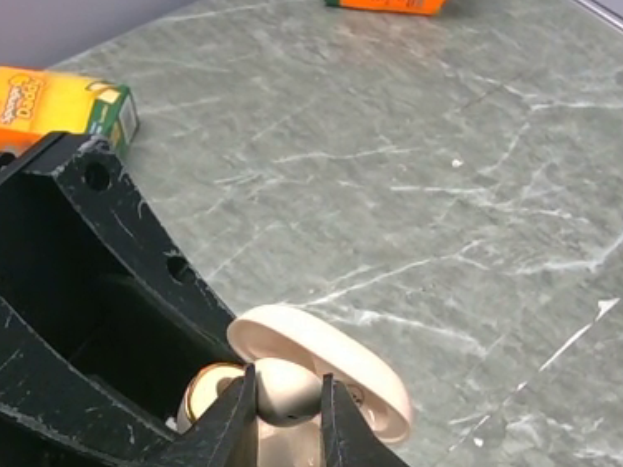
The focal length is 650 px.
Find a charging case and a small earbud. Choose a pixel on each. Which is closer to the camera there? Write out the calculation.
Charging case: pixel (272, 330), depth ~ 16.3 cm
Small earbud: pixel (287, 388), depth ~ 14.2 cm
Depths: 14.2 < 16.3
Answer: small earbud
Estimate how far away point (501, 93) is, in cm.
62.6
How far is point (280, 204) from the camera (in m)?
0.54
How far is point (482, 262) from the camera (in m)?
0.52
